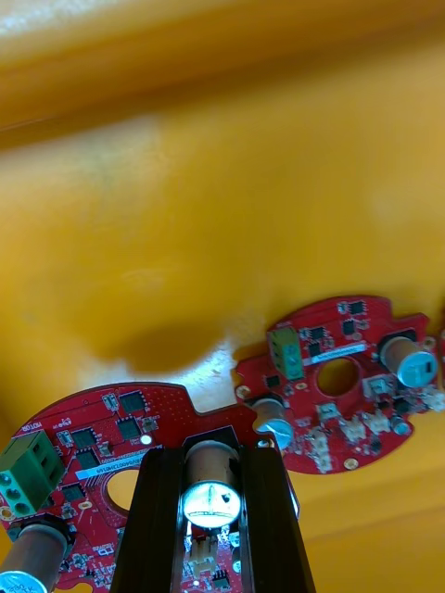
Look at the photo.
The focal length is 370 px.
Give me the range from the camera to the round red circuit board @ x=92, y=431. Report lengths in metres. 0.112m
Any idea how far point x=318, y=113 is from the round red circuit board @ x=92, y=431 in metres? 0.125m
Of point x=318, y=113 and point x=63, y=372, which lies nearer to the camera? Point x=318, y=113
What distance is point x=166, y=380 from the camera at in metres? 0.160m
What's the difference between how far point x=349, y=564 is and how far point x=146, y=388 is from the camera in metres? 0.116m
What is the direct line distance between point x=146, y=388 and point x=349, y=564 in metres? 0.211m
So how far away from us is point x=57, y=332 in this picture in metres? 0.144m
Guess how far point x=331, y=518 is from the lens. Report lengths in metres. 0.223m
